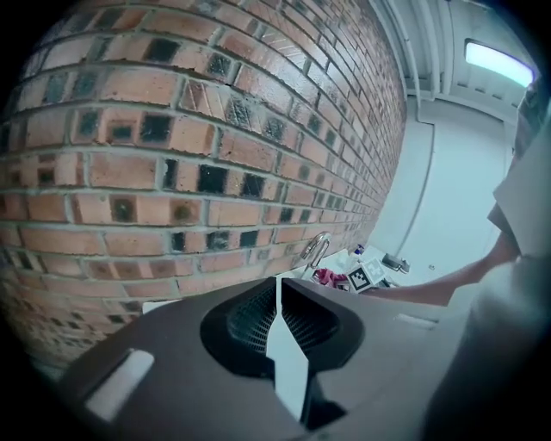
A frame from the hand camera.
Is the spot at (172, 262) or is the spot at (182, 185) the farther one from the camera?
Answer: spot at (172, 262)
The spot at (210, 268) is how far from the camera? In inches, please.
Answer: 10.6
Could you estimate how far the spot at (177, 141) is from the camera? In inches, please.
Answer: 5.6
